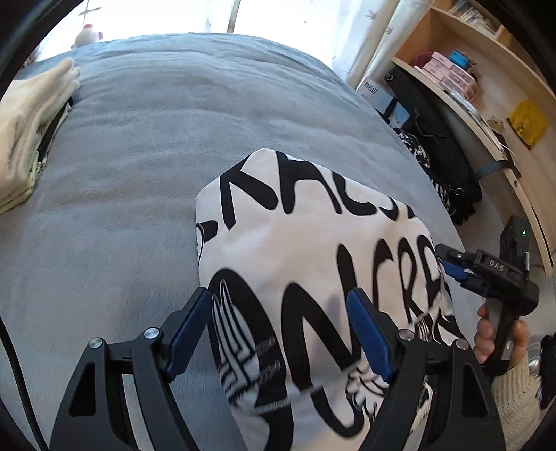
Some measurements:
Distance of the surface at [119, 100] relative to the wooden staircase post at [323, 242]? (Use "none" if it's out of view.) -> none
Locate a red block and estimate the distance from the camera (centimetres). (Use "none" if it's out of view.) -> none
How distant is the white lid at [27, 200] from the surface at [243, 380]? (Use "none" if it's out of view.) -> none
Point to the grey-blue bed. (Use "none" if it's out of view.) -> [156, 166]
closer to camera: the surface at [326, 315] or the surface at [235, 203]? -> The surface at [326, 315], I think.
